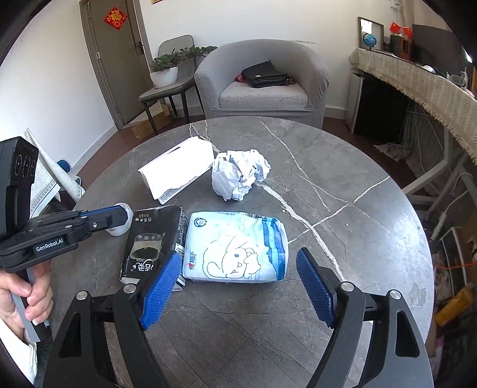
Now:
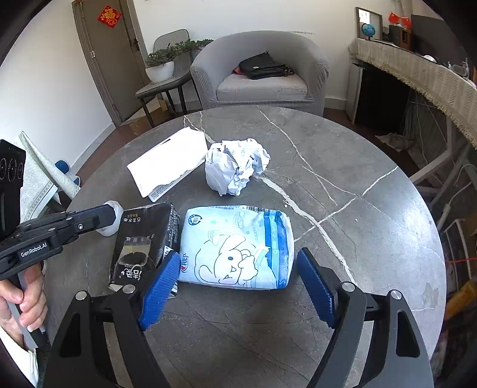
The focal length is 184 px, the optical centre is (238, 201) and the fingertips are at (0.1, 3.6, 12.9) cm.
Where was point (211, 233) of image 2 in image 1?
[217, 234]
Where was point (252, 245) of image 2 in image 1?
[255, 244]
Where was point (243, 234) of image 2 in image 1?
[245, 236]
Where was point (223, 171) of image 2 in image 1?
[228, 178]
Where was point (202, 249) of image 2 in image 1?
[209, 248]
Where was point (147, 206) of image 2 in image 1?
[157, 208]
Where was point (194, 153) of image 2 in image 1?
[202, 161]
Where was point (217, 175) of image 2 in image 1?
[223, 181]
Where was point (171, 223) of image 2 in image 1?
[181, 223]
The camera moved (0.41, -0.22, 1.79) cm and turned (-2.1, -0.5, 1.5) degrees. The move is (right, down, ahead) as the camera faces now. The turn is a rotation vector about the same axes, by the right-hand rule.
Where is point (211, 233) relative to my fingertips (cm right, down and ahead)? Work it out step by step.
Match in image 1: (217, 234)
Lens distortion: small
With the camera's turn undone = (217, 234) rotated by (2.1, 0.5, -1.5) degrees = (220, 228)
Shift in x = 220 - 211 = 9 px, too small to triangulate
Depth: about 11.8 cm
Right of the camera = (x - centre x) * depth / focal length = (211 - 238) * 11.8 / 184 = -1.7 cm
Down from the camera = (y - centre y) * depth / focal length = (233 - 201) * 11.8 / 184 = 2.1 cm
Offset = (right, down, depth) - fingertips = (-1.7, 2.1, 11.8) - (0.1, 3.6, 12.9) = (-1.8, -1.5, -1.1) cm
If I closed now, would that point be between the fingertips? maybe
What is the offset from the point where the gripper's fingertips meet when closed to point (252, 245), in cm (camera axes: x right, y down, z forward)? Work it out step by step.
Match in image 1: (255, 244)
Lens distortion: small
With the camera's turn undone = (255, 244) rotated by (2.1, 0.5, -1.5) degrees = (258, 237)
Shift in y = 237 - 245 = -8 px, too small to triangulate
Depth: about 11.0 cm
Right of the camera = (x - centre x) * depth / focal length = (252 - 238) * 11.0 / 184 = 0.8 cm
Down from the camera = (y - centre y) * depth / focal length = (245 - 201) * 11.0 / 184 = 2.6 cm
Offset = (right, down, depth) - fingertips = (0.8, 2.6, 11.0) - (0.1, 3.6, 12.9) = (0.7, -1.0, -1.9) cm
If I closed now, would that point be between the fingertips? maybe
